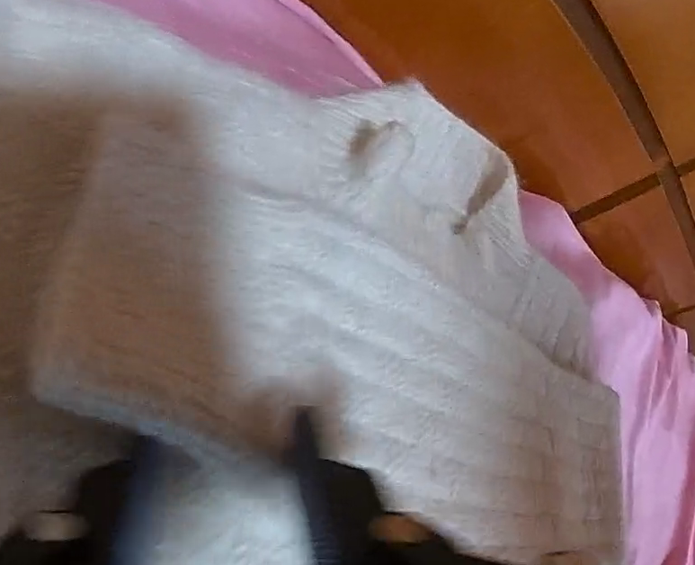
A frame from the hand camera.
Which one is closer to the lens, the point at 690,266 or the point at 492,177, in this image?

the point at 492,177

Taking depth into account, what's the distance between the point at 492,177 and the point at 19,374?

27.8 cm

What's the z-distance of the point at 253,141 from the camera?

18.8 cm

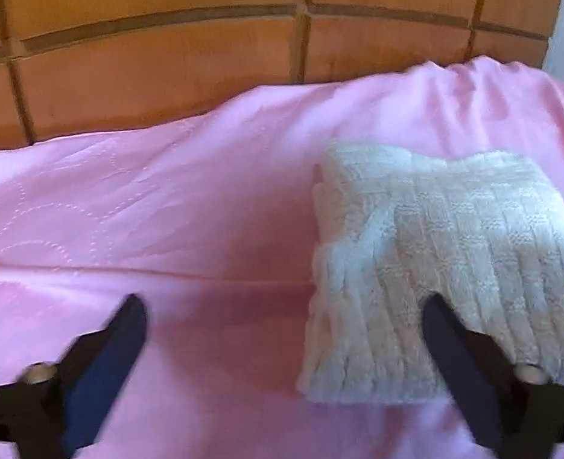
Which one is closer to the lens, the point at 254,146 or the point at 502,12, in this image?

the point at 254,146

Taking depth into account, what's the distance between the point at 254,146 and the point at 235,398?

26.5 cm

What's the z-distance of the point at 15,87 from the camera?

33.2 cm

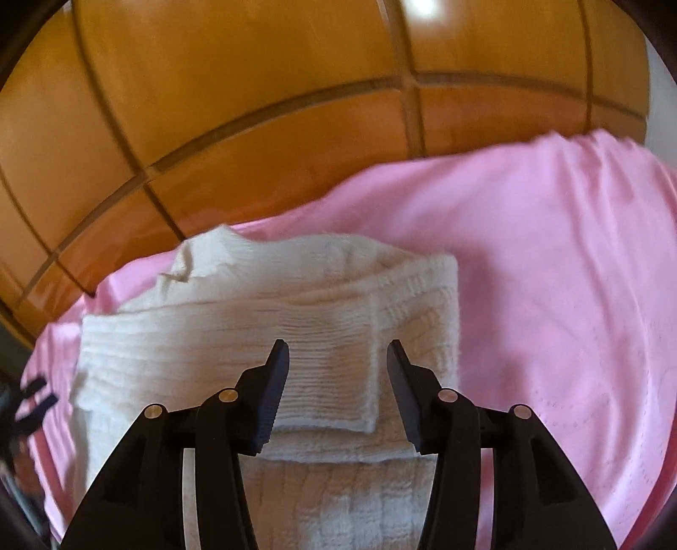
Which one is closer to the lens, the point at 248,330 or the point at 241,167, in this image?

the point at 248,330

Taking depth into account, what's the distance between the point at 241,167 and the point at 228,136?

5.0 cm

What's the z-distance of the point at 365,173 from the camera?

29.9 cm

